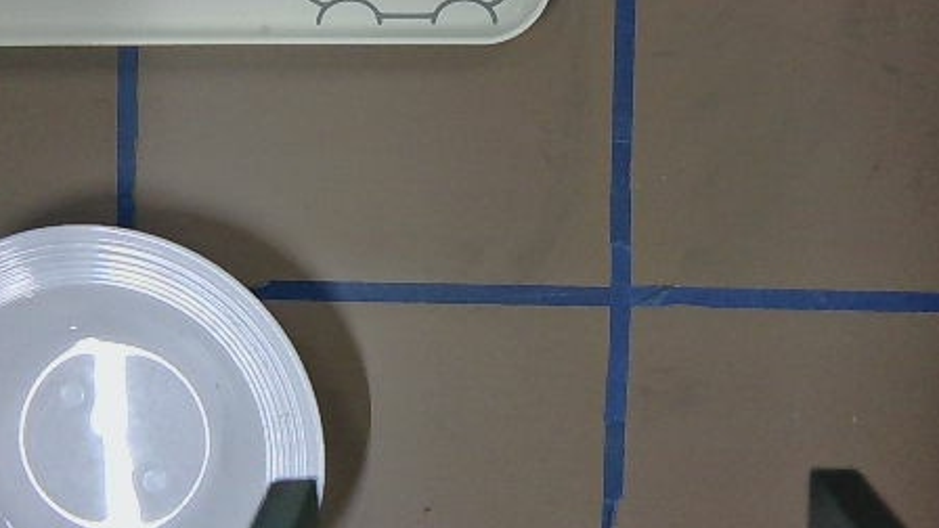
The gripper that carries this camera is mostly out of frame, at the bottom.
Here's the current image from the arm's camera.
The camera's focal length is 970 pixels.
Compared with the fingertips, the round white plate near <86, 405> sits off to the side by twenty-one centimetres to the left.
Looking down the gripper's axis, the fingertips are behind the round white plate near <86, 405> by thirty-one centimetres.
